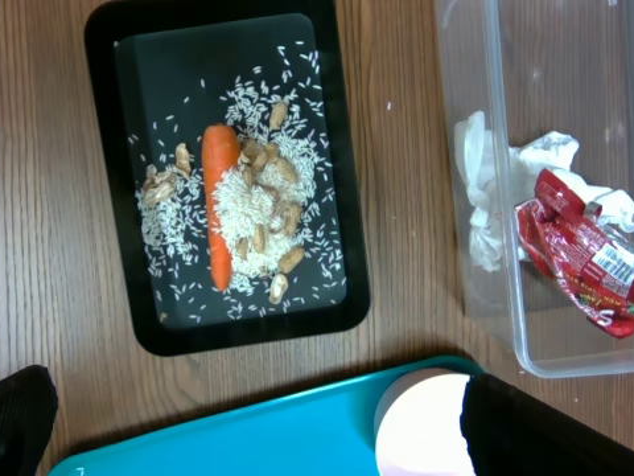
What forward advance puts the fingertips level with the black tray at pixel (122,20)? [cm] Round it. Approximately 32 cm.
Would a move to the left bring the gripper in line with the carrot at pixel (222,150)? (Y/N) Y
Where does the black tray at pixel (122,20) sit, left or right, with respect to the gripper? Should be left.
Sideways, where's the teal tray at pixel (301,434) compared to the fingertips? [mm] For the teal tray at pixel (301,434): 37 mm to the right.
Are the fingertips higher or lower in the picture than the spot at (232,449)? In the picture, the fingertips appear higher than the spot at (232,449).
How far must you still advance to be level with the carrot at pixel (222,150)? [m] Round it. 0.26 m ahead.
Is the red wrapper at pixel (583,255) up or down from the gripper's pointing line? In the gripper's frame, the vertical direction toward the red wrapper at pixel (583,255) is down.
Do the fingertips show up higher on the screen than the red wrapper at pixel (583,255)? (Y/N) N.
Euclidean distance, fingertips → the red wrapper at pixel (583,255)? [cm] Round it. roughly 31 cm
